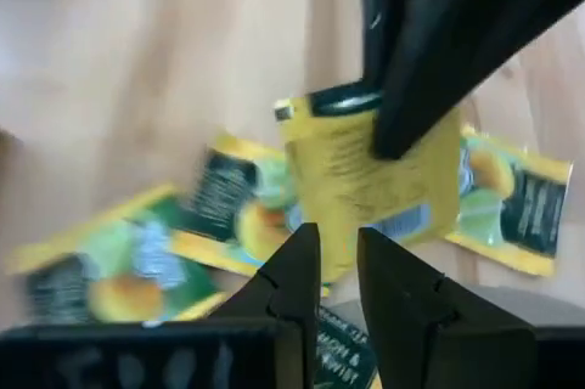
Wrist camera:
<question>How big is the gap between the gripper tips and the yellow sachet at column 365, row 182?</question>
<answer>3.8 centimeters</answer>
